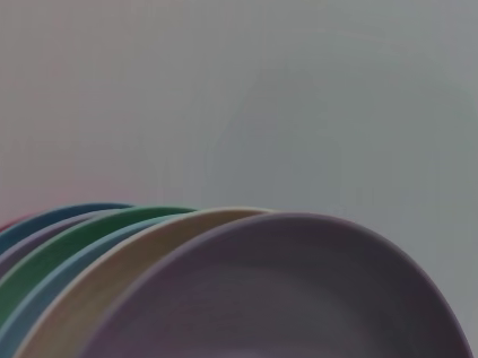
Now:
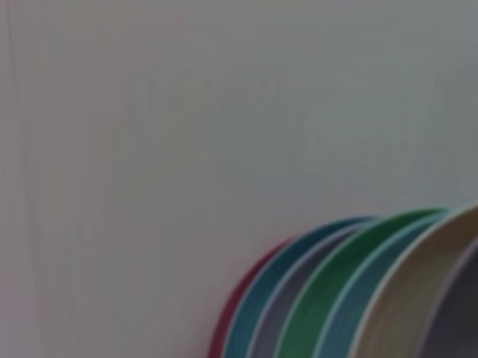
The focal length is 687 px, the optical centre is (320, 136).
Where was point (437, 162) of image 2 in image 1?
[223, 173]
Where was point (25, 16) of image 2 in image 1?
out of view
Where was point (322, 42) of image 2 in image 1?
[134, 20]
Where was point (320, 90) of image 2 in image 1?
[118, 68]
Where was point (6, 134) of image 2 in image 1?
out of view
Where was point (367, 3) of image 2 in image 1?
out of view
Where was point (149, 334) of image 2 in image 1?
out of view
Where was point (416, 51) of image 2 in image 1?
[231, 58]
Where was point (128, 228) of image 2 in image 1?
out of view
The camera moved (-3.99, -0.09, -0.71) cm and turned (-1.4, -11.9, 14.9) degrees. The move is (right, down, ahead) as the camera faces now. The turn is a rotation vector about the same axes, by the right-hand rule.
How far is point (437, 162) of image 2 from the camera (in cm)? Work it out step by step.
In image 1: (223, 173)
Lens distortion: small
Corrected for the turn = (223, 173) rotated by (1.4, 11.9, -14.9) degrees = (375, 161)
Parallax in x = 375 − 437 = -62 px
Pixels from centre = 375 − 320 = 55 px
Depth = (focal length × move right − pixels from centre × move ahead) ÷ parallax = (687 × (-3.99) − 55 × (-0.71)) ÷ (-62) = (-2741.13 − (-39.05)) ÷ (-62) = -2702.08 ÷ (-62) = 43.6 cm
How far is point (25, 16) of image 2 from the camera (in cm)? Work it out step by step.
In image 1: out of view, so can't triangulate
Depth ≈ 38.2 cm
